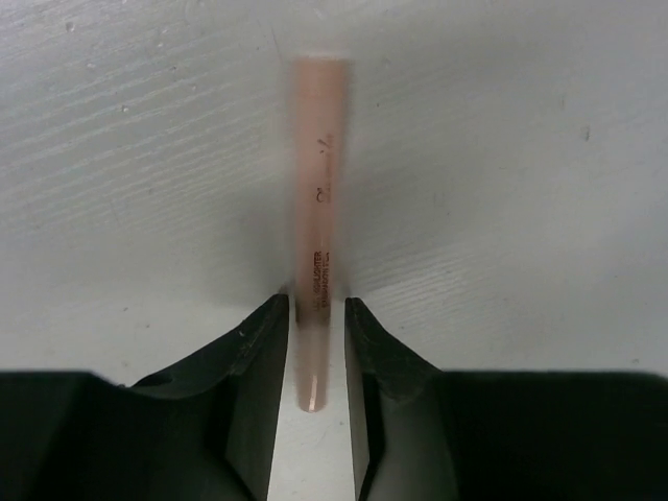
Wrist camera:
Which one is less deep in the scene, pixel (47, 171) or pixel (464, 304)?
A. pixel (47, 171)
B. pixel (464, 304)
Answer: A
How far away from the viewer does pixel (558, 34) sit?
A. 8cm
B. 12cm
C. 17cm
Answer: B
Of pixel (486, 472) and pixel (228, 215), which is a longer way from the camera?
A. pixel (228, 215)
B. pixel (486, 472)
Answer: A
Distance of pixel (375, 58) relative to pixel (464, 304)?
A. 2cm
B. 21cm
C. 10cm
D. 5cm
Answer: C
What depth would a depth sensor at the camera report for pixel (628, 195)?
A. 15cm
B. 5cm
C. 3cm
D. 9cm
Answer: A
How far is pixel (375, 58) from where the picture was taken?
A. 3cm
B. 11cm
C. 21cm
D. 6cm
Answer: B
